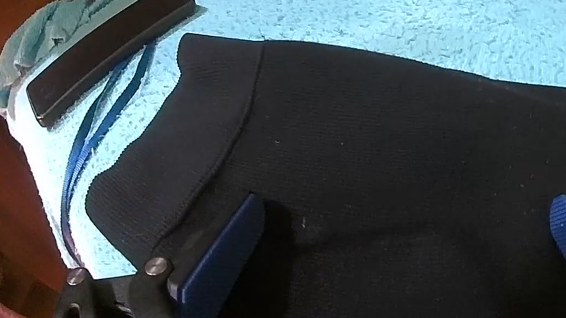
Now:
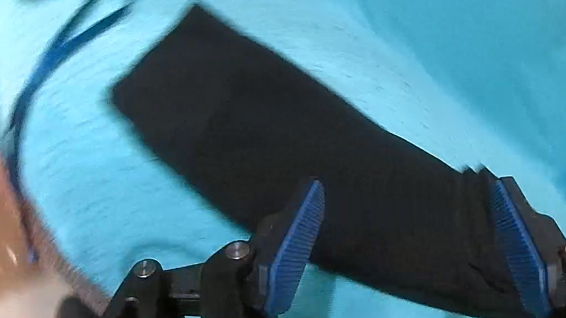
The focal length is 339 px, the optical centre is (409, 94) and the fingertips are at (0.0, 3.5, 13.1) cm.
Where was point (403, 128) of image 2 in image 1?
[561, 57]
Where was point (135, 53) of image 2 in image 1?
[143, 127]
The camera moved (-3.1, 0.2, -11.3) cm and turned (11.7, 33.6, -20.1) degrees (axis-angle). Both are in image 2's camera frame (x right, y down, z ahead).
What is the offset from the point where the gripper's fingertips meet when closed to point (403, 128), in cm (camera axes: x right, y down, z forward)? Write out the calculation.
Same point in image 1: (561, 57)
Lens distortion: too large to triangulate
Estimated depth ≈ 37.8 cm
Right of the camera = (x − centre x) × depth / focal length = (403 − 409) × 37.8 / 339 = -0.7 cm
Down from the camera = (y − centre y) × depth / focal length = (128 − 94) × 37.8 / 339 = 3.8 cm
From the fingertips = (right, down, depth) − fingertips = (-0.7, 3.8, 37.8) − (0.0, 3.5, 13.1) = (-0.7, 0.3, 24.7) cm
Between the fingers? no
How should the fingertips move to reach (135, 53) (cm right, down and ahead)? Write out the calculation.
Same point in image 1: (143, 127)
Lens distortion: too large to triangulate
Estimated depth ≈ 15.1 cm
Right of the camera ≈ -16.2 cm
Down from the camera ≈ -2.4 cm
From the fingertips = (right, down, depth) − fingertips = (-16.2, -2.4, 15.1) − (0.0, 3.5, 13.1) = (-16.2, -5.9, 2.0) cm
Between the fingers? no
